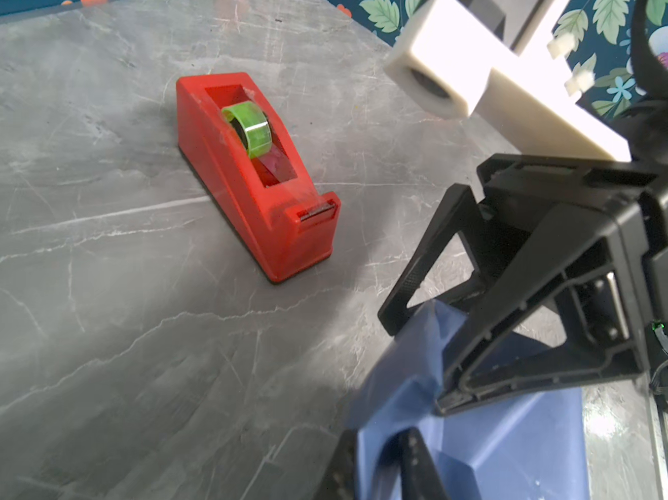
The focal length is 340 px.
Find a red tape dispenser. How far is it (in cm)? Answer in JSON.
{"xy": [238, 150], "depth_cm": 24.5}
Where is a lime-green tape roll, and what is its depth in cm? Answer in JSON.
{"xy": [248, 120], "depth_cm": 24.8}
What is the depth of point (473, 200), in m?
0.17
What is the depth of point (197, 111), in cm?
24.9
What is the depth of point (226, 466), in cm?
19.9
